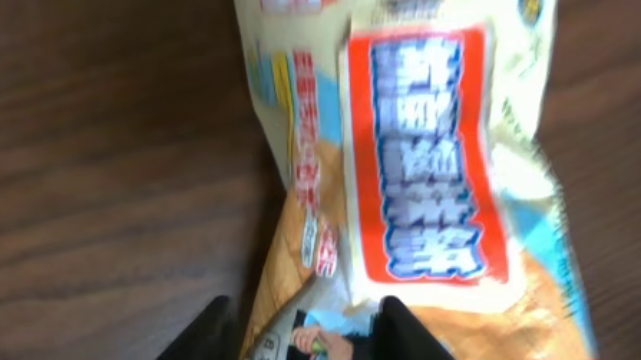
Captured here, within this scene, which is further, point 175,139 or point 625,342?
point 625,342

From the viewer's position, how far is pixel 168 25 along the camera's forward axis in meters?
0.17

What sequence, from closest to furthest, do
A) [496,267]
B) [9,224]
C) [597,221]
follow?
[496,267] → [9,224] → [597,221]

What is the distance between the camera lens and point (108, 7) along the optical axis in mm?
164

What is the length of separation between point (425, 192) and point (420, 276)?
0.02 metres

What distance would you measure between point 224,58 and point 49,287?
104mm

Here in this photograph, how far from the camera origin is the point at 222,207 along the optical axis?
0.569 feet

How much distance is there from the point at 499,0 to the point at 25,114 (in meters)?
0.16

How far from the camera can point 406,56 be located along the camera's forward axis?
0.434 ft

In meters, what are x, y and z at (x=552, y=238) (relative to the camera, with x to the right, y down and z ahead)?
(0.067, 0.017, 0.138)

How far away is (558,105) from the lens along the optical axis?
196mm

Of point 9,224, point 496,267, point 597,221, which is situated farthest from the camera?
point 597,221

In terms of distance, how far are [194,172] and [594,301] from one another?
17.5 cm

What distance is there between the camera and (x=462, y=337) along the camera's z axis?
133 millimetres

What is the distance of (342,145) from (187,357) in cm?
8.1

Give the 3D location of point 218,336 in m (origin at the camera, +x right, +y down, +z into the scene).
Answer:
(-0.018, 0.027, 0.081)

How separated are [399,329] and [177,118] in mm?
122

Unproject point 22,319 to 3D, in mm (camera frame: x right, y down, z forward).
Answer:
(-105, 49, 161)

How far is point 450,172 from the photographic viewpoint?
135 mm

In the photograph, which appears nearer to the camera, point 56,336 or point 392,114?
point 392,114

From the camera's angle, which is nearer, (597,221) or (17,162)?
(17,162)

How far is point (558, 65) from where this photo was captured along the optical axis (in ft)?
0.64

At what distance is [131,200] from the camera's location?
16.7 centimetres
